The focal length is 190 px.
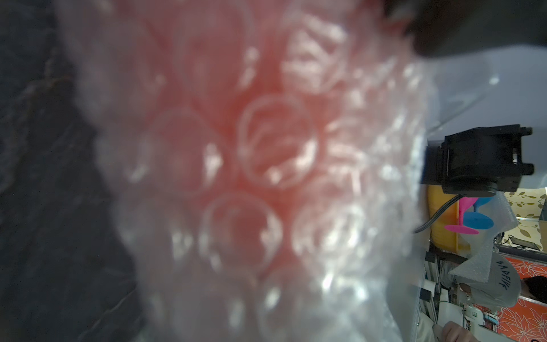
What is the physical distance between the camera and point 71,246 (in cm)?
6.9

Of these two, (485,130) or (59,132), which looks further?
(485,130)

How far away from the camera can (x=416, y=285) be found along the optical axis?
51.6 centimetres

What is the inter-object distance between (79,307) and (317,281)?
121 mm

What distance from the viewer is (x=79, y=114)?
70 mm

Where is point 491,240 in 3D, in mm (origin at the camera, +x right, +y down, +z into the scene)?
(608, 190, 537)

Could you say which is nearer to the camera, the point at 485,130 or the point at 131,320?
the point at 131,320

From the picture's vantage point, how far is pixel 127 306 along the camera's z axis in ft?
0.266

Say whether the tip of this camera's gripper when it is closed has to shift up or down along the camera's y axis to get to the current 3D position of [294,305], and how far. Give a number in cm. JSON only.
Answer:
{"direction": "down", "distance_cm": 2.2}

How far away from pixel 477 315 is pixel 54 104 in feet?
3.691

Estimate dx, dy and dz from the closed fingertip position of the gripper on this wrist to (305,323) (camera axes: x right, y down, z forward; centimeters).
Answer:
(1.0, -0.2, -3.1)

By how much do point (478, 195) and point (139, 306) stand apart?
1.227 feet

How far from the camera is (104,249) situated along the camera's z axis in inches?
2.97

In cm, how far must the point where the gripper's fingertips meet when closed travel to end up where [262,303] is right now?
1.6

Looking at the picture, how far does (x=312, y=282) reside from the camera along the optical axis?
126 mm

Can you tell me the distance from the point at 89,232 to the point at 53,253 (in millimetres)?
10

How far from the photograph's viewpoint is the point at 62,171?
0.220 ft

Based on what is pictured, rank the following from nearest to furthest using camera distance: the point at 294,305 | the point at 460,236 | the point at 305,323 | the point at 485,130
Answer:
the point at 305,323 < the point at 294,305 < the point at 485,130 < the point at 460,236

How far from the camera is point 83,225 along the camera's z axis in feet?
0.234

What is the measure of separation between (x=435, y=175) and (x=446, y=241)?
1.633 ft

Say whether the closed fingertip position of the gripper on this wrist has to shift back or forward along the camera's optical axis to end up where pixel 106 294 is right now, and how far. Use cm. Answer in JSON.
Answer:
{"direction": "back", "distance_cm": 1.9}

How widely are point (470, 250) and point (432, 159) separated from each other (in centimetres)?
52.6

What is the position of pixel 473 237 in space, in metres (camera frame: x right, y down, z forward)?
(0.583, 0.188, 0.559)

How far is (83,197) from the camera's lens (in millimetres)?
71

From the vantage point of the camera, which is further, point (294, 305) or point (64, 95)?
point (294, 305)

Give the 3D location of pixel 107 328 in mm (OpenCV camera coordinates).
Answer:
(-67, 60, 77)

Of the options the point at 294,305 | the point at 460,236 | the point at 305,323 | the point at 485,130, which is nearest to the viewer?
the point at 305,323
